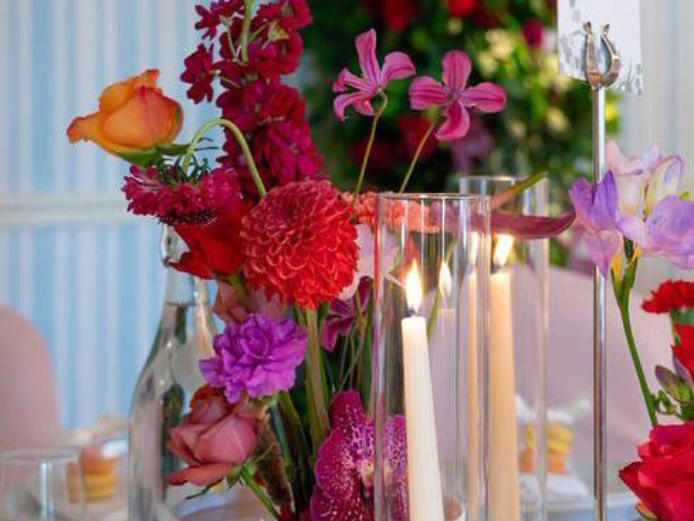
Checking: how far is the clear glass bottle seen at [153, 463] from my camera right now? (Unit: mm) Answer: 1504
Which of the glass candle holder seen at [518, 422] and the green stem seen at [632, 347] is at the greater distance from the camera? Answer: glass candle holder
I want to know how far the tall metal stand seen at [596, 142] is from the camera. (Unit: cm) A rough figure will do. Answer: 132
